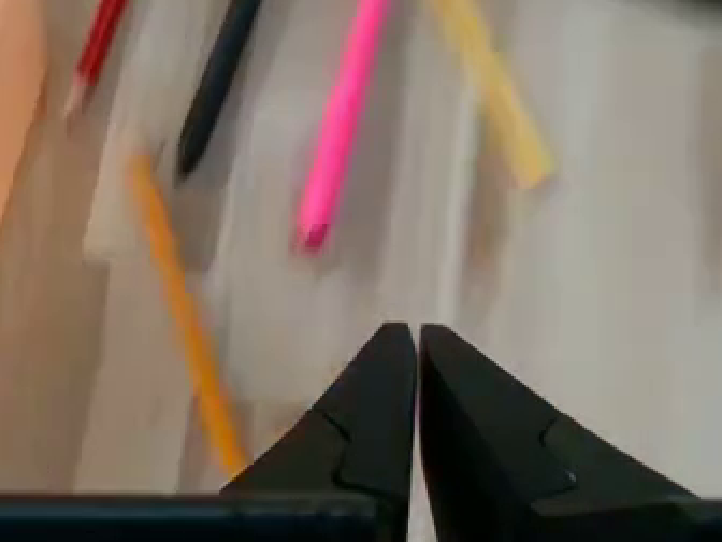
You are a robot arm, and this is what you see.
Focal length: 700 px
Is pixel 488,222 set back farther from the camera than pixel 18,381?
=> yes
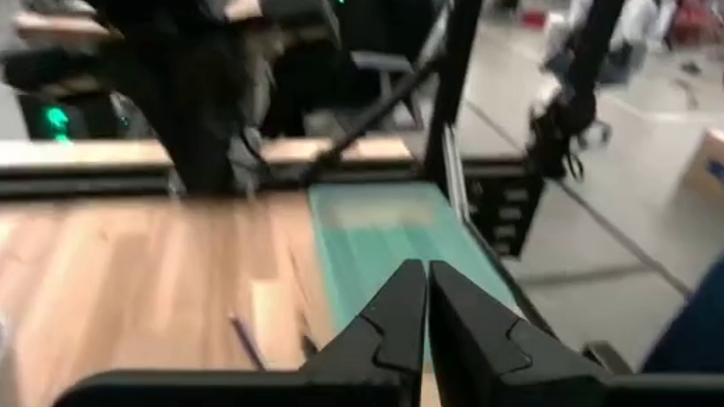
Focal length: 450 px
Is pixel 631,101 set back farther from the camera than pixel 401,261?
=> yes
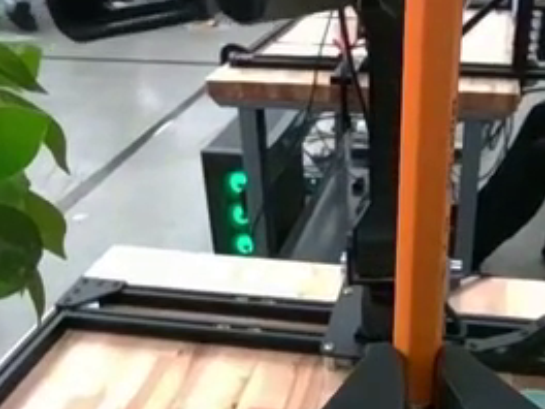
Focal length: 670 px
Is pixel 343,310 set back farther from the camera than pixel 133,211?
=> no
